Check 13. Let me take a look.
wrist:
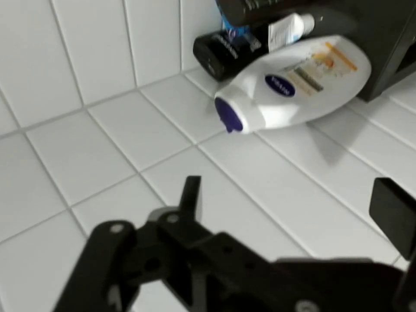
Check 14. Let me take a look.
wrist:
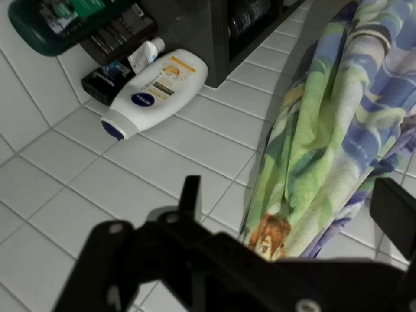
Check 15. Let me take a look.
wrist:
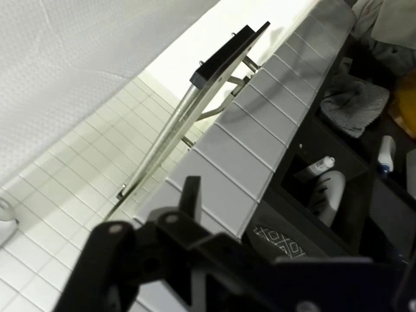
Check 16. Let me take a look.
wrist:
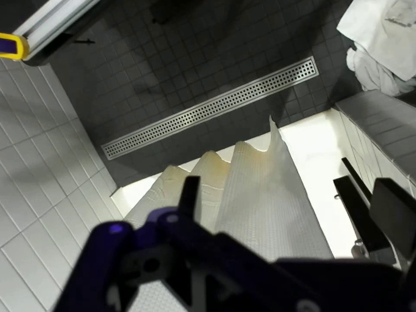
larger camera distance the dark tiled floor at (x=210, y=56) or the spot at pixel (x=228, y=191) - The dark tiled floor at (x=210, y=56)
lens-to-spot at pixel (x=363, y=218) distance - 0.587 m
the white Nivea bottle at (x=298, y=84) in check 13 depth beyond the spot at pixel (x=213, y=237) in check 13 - 0.296 m
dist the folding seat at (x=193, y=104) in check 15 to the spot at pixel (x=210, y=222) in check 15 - 0.387 m
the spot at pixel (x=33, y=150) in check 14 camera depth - 0.600 m
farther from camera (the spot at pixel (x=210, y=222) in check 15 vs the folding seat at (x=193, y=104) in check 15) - The folding seat at (x=193, y=104) in check 15
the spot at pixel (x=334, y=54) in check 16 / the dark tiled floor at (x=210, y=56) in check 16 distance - 0.421 m
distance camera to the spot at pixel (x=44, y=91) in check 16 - 1.206 m
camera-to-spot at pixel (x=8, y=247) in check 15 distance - 1.027 m
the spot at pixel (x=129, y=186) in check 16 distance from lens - 1.375 m
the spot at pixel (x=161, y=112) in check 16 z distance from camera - 1.232 m
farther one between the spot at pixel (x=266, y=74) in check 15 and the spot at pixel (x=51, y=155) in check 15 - The spot at pixel (x=51, y=155) in check 15
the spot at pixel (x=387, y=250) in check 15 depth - 0.745 m
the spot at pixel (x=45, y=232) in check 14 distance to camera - 0.491 m
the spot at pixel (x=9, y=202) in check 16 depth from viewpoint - 0.959 m
